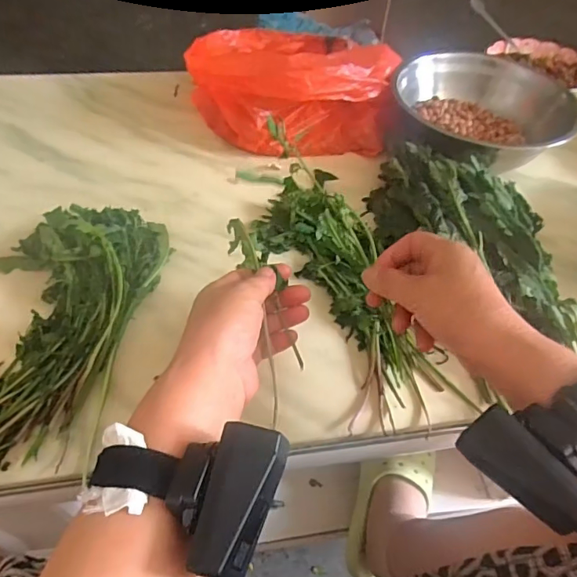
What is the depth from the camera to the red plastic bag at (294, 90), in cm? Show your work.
Edge pixels: (184, 64), (390, 87)
Physical span across the line of sight ≈ 29.3 cm
Span in the image = √((390 - 184)² + (87 - 64)²) = 207 px
Focal length ≈ 470 px
Distance from the camera = focal length × physical span / span in the image = 470 × 29.3 / 207 = 66.5 cm
